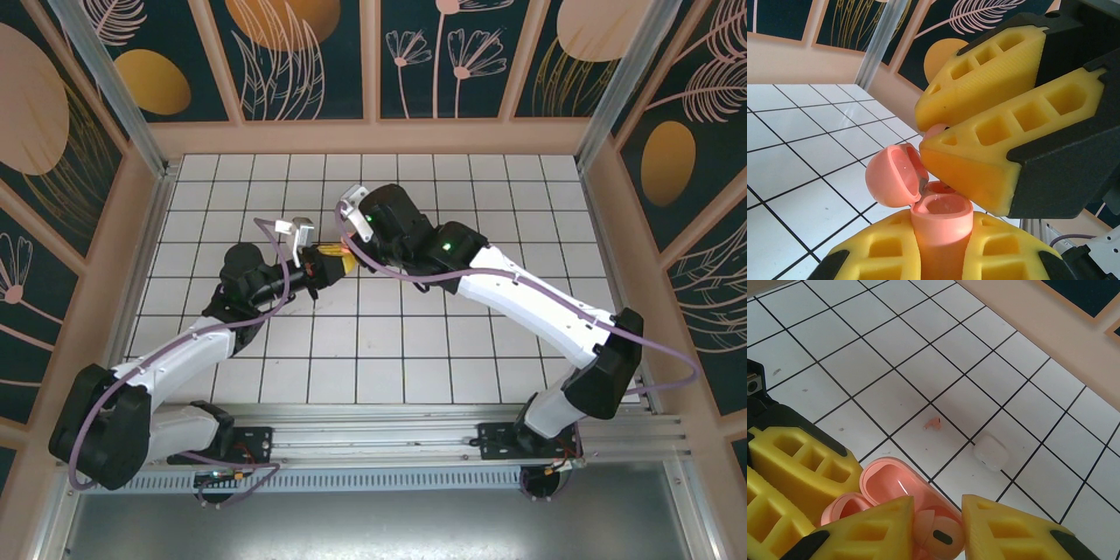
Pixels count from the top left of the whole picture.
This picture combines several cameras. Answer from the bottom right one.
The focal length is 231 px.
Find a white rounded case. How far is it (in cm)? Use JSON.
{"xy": [992, 452], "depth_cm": 38.5}
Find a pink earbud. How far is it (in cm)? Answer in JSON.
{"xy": [939, 535], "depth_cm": 8.2}
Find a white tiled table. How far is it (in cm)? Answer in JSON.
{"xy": [893, 350], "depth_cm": 46.3}
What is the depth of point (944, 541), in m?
0.08
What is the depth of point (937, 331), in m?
0.50
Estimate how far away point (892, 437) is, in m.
0.39
